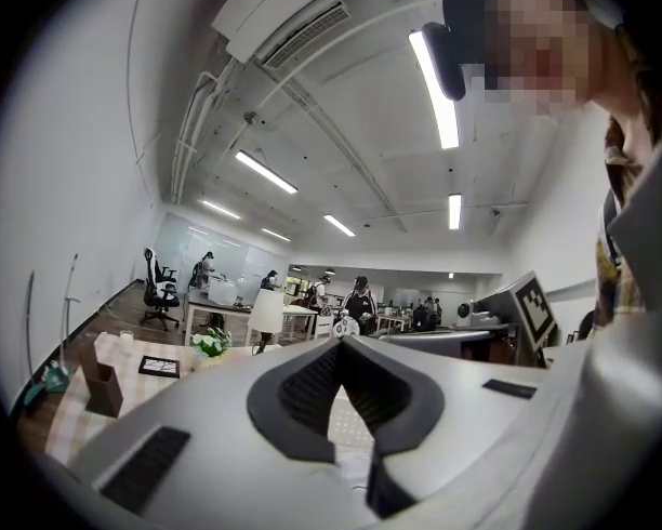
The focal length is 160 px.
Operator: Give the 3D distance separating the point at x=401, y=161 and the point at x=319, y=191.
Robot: 6.7 ft
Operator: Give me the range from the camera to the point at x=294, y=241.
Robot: 19.9 ft
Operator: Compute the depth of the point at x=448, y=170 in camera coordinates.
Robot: 6.8 ft
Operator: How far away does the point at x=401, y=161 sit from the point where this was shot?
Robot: 7.3 ft
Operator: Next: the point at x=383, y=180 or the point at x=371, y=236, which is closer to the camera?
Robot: The point at x=383, y=180
